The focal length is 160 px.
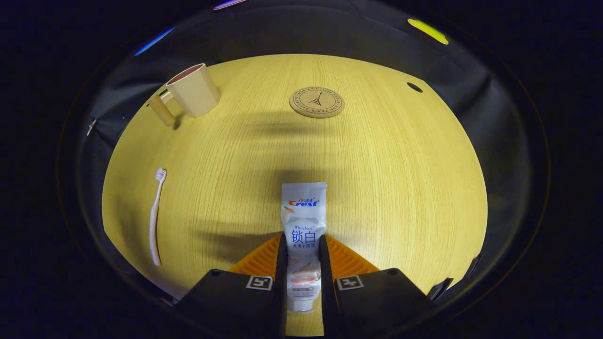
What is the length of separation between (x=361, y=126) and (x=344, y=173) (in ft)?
0.32

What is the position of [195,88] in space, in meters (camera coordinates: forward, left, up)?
(0.167, 0.177, 0.163)

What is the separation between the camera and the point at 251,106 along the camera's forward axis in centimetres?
23.2

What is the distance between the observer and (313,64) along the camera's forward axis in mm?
310

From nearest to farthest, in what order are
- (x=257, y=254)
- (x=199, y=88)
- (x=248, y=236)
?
(x=257, y=254) < (x=248, y=236) < (x=199, y=88)

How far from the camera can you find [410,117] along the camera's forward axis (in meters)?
0.23

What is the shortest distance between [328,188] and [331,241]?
7.2 cm

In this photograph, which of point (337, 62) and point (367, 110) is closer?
point (367, 110)

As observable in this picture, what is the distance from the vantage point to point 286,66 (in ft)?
1.00

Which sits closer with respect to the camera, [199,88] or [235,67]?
[199,88]

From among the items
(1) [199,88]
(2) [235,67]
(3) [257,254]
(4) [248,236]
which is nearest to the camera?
(3) [257,254]

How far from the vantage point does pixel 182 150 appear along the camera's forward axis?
192 mm

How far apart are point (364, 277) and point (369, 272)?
0.01m

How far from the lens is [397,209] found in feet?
0.53

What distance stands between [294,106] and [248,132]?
90 mm

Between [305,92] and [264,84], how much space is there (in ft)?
0.30

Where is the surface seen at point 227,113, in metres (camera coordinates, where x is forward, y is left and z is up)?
(0.226, 0.131, 0.122)

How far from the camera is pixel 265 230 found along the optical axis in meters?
0.15

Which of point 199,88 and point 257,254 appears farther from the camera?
point 199,88

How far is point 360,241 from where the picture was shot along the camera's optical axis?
148 millimetres

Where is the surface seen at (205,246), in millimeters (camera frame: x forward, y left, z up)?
(139, 119, -101)

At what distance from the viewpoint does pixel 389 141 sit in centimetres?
20.4

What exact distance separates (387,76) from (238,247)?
55.7 cm
